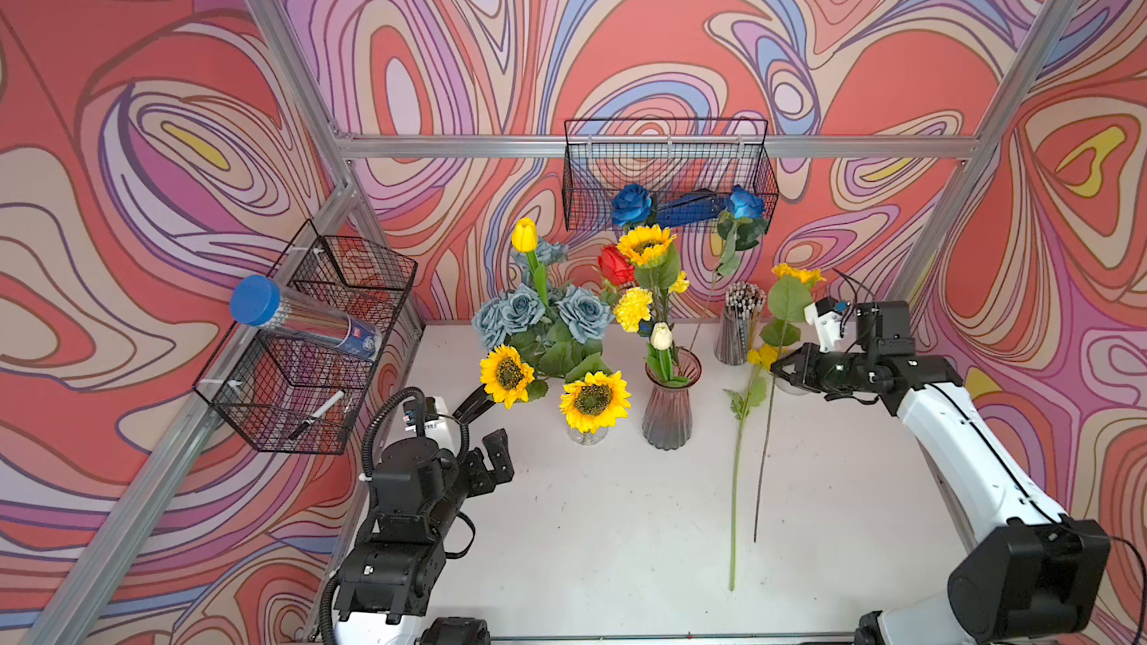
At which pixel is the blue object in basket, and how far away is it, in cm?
(699, 206), 90.8 cm
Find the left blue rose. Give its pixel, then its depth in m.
(631, 204), 0.755 m
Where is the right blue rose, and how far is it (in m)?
(742, 224), 0.776 m
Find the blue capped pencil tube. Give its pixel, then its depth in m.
(257, 299), 0.640 m
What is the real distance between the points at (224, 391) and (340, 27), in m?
0.591
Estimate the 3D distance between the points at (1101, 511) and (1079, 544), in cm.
37.5
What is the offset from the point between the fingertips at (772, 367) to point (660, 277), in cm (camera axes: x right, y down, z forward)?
-19.2, -14.2, -6.1
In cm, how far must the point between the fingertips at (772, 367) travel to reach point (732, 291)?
25.5
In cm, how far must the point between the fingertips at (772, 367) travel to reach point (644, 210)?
33.4
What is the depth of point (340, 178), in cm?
93.5
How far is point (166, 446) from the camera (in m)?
0.581
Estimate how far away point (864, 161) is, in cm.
95.9
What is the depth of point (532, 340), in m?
0.774
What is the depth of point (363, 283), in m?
1.017
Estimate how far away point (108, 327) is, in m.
0.525
